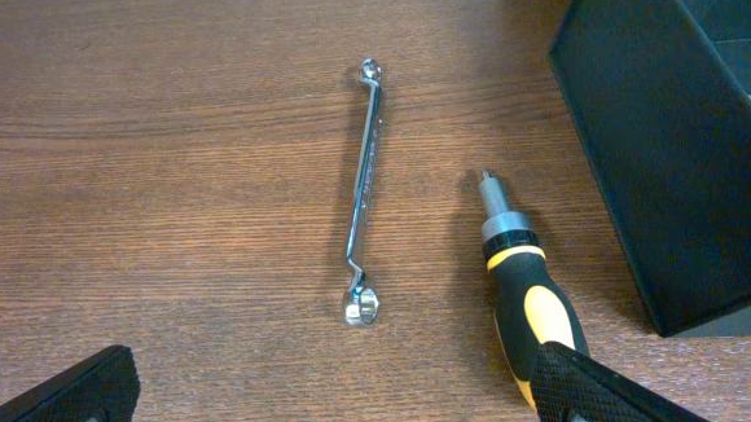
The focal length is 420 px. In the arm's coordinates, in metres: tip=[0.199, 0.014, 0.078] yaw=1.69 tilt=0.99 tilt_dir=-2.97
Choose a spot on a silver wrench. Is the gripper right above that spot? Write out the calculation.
Silver wrench: at (360, 303)
Where the gripper would land: (353, 411)
Offset right in the image: about 0.004 m
Offset up in the image: about 0.045 m
Image right, in the arm's axes = (cos(yaw), sin(yaw)) = (cos(1.69), sin(1.69)) = (-0.119, 0.993)
Image up, in the arm's axes = (-sin(yaw), cos(yaw)) = (-0.993, -0.119)
Move = offset right * image right + offset up * image up = 0.004 * (-0.119, 0.993) + 0.045 * (-0.993, -0.119) = (-0.045, -0.001) m
Target = tip + move = (0.199, 0.014) + (-0.045, -0.001) = (0.154, 0.013) m
Distance to move = sqrt((-0.045)^2 + (-0.001)^2) = 0.045 m
Lined up (within 0.02 m)? 0.045 >= 0.02, so no
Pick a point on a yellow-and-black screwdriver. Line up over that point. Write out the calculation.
Yellow-and-black screwdriver: at (536, 320)
Where the gripper would land: (353, 411)
Offset right in the image: about 0.071 m
Offset up in the image: about 0.028 m
Image right, in the arm's axes = (cos(yaw), sin(yaw)) = (cos(1.69), sin(1.69)) = (-0.119, 0.993)
Image up, in the arm's axes = (-sin(yaw), cos(yaw)) = (-0.993, -0.119)
Move = offset right * image right + offset up * image up = 0.071 * (-0.119, 0.993) + 0.028 * (-0.993, -0.119) = (-0.036, 0.067) m
Target = tip + move = (0.199, 0.014) + (-0.036, 0.067) = (0.163, 0.081) m
Distance to move = sqrt((-0.036)^2 + 0.067^2) = 0.076 m
Lined up to begin with (within 0.02 m)? 0.076 >= 0.02, so no
